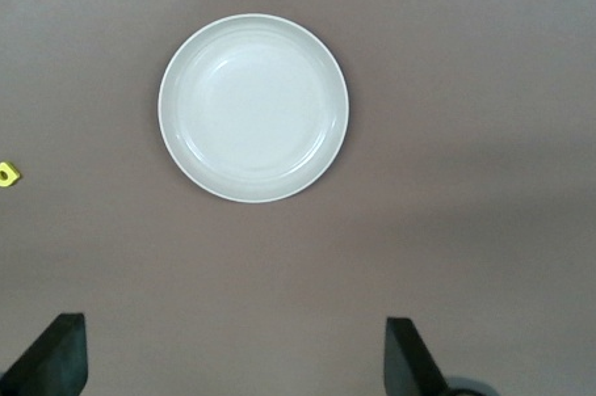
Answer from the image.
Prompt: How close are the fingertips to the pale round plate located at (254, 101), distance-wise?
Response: 401 mm

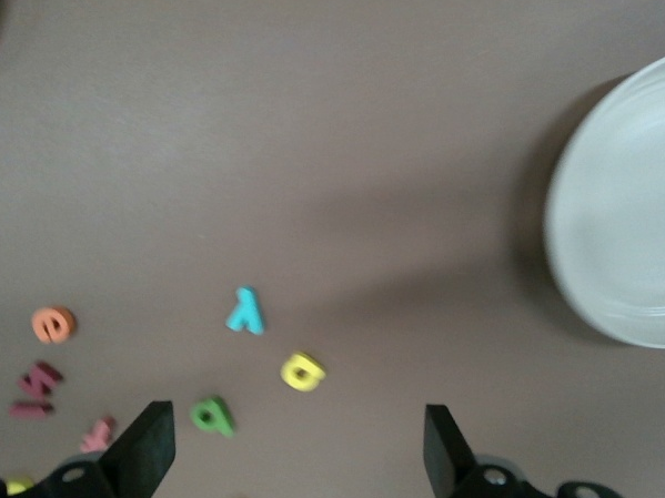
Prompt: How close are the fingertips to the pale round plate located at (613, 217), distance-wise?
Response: 261 mm

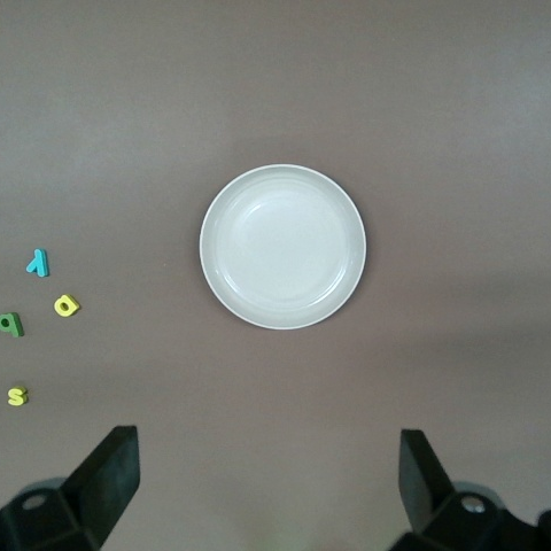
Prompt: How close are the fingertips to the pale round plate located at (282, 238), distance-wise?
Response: 402 mm

